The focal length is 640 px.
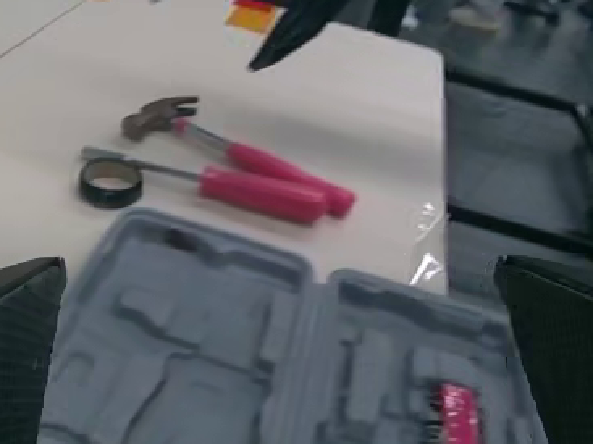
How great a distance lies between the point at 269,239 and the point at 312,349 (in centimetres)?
11.0

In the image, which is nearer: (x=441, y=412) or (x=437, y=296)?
(x=441, y=412)

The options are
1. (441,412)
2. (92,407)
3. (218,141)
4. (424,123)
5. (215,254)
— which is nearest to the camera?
(92,407)

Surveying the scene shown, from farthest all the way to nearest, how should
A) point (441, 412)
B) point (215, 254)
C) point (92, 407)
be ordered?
point (215, 254)
point (441, 412)
point (92, 407)

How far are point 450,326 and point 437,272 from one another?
6.2 cm

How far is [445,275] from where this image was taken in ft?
1.404

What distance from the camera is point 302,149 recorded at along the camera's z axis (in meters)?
0.512

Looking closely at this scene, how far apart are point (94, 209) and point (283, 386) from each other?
6.95 inches

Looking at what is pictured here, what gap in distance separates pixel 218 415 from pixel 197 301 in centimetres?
7.3

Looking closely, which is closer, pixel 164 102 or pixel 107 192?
pixel 107 192

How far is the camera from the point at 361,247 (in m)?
0.429

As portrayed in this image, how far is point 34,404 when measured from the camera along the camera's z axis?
0.272 ft

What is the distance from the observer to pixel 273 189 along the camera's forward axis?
0.431m

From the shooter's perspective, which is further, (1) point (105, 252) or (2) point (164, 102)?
(2) point (164, 102)

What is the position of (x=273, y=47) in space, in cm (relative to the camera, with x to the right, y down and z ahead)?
(-1.4, -10.8, 39.6)

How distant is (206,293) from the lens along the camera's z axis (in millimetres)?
349

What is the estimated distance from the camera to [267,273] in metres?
0.372

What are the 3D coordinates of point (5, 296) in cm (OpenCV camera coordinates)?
(-3.6, 0.9, 7.5)

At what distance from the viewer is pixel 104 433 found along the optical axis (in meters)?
0.260

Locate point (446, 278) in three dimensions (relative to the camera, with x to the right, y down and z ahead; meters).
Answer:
(0.096, 0.036, 0.425)

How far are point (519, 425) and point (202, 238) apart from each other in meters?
0.191

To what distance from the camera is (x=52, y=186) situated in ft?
1.318

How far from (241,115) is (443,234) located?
0.191m
